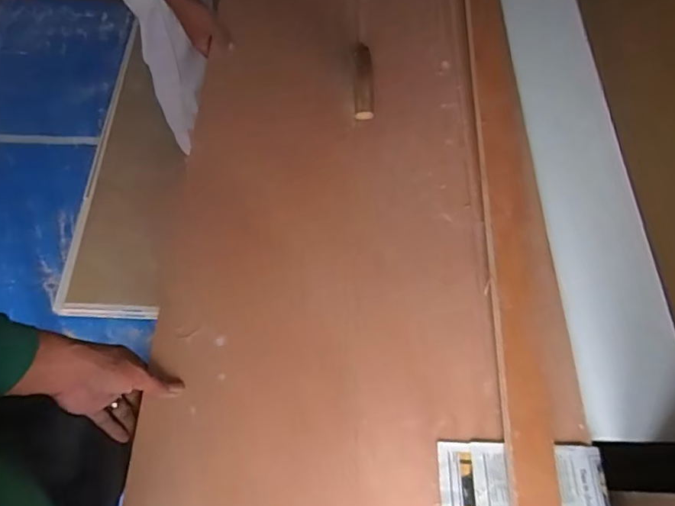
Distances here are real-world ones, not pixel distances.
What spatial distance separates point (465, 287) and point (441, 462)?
0.727ft

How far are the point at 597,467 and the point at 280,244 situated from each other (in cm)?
48.9

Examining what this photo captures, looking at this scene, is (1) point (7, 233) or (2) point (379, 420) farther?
(1) point (7, 233)

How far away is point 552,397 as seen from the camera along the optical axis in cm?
62.8

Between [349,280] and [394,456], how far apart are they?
237 millimetres

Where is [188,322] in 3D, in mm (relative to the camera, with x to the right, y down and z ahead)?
(-204, 95, 666)

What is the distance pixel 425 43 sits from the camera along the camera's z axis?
0.90 meters

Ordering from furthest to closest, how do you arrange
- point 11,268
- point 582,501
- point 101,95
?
point 101,95 > point 11,268 > point 582,501

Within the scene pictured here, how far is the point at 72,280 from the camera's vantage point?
55.81 inches

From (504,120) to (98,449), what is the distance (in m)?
0.75

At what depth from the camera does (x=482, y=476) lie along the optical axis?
593 mm

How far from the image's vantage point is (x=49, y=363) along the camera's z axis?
497 millimetres

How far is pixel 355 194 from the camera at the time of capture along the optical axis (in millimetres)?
779

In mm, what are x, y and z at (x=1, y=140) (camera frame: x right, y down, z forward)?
(-1153, -385, 1608)

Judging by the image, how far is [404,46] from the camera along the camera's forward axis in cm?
90.0

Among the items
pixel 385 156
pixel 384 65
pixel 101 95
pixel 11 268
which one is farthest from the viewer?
pixel 101 95

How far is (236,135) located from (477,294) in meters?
0.53

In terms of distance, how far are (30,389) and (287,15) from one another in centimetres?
70.0

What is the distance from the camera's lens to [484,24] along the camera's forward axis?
913 millimetres

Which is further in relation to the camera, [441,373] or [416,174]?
[416,174]

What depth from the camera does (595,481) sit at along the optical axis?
1.960 ft

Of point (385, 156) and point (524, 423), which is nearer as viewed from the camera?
point (524, 423)

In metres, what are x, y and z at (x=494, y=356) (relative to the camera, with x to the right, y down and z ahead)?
(0.196, 0.130, 0.636)
